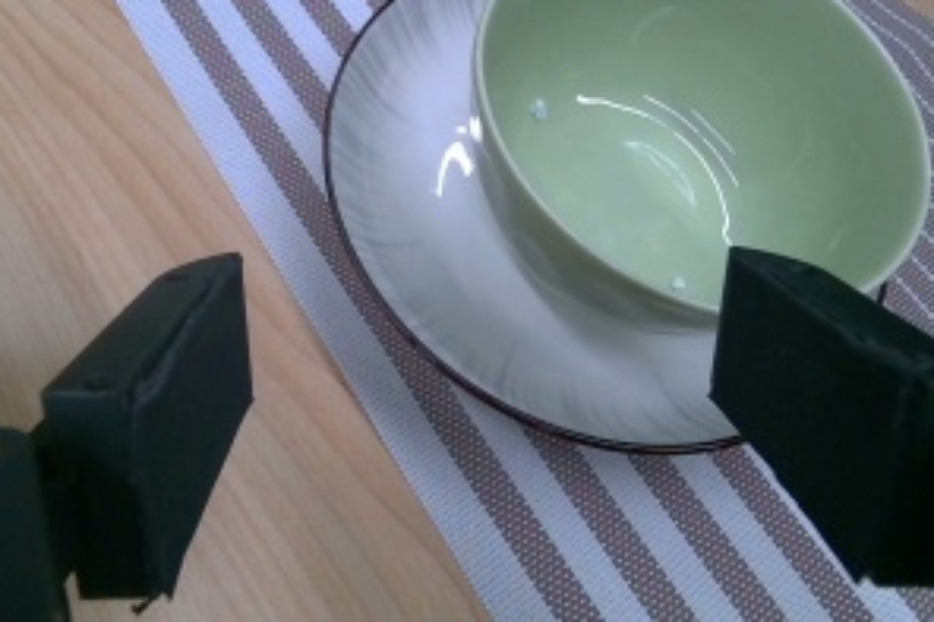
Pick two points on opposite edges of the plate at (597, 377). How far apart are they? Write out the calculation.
Actual size ≈ 15.5 cm
Edges: (387, 3), (609, 446)
Size in pixels = sqrt((609 - 387)^2 + (446 - 3)^2) = 496 px
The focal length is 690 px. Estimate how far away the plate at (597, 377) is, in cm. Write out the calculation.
Distance from the camera = focal length * actual size / size in pixels = 690 * 15.5 / 496 = 21.6 cm
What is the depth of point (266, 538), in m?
0.187
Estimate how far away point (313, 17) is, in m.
0.263
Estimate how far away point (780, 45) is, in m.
0.214
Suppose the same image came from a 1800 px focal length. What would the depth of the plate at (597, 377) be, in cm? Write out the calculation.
Distance from the camera = focal length * actual size / size in pixels = 1800 * 15.5 / 496 = 56.2 cm
